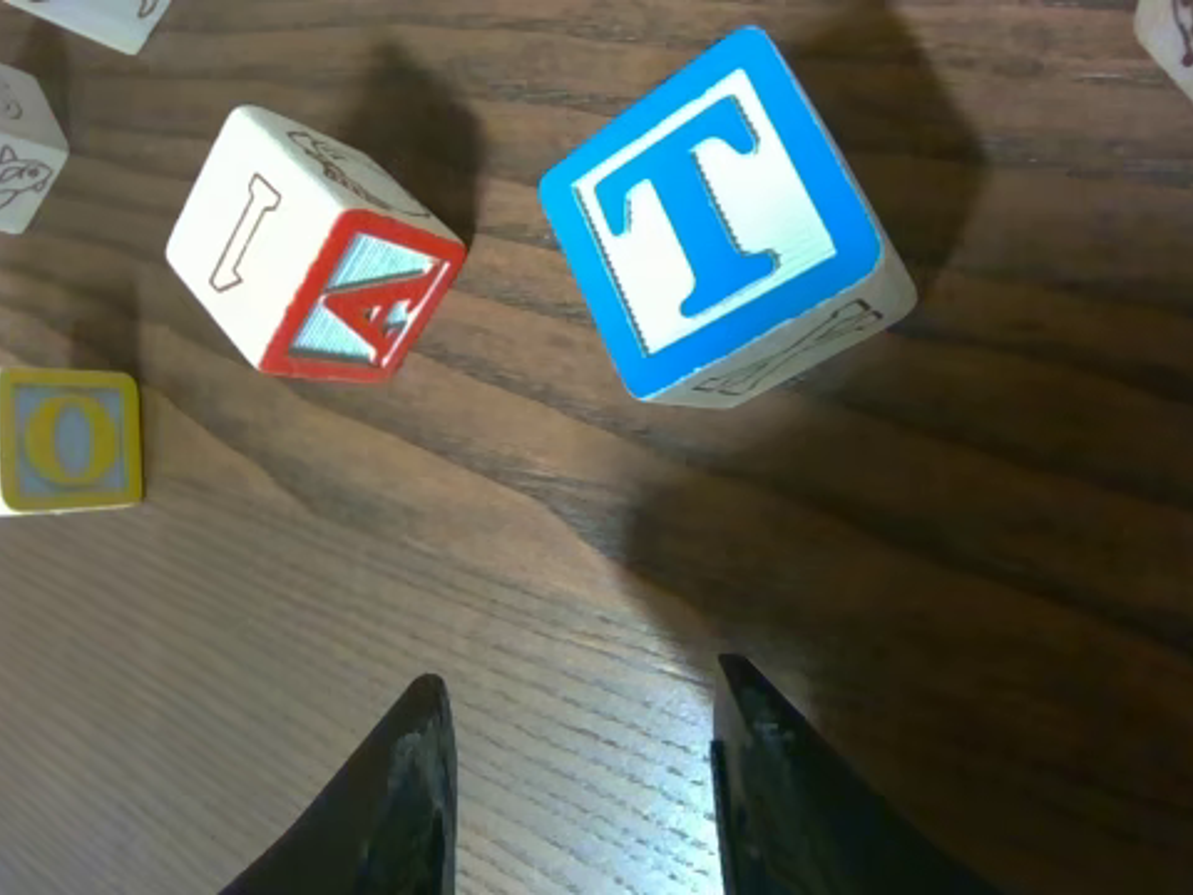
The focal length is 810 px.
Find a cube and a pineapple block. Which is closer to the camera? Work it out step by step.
Cube: at (734, 264), depth ≈ 8.3 cm
Pineapple block: at (33, 431), depth ≈ 16.2 cm
Depths: 8.3 < 16.2
Answer: cube
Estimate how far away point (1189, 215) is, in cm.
8.8
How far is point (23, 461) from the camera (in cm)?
16.0
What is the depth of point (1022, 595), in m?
0.10
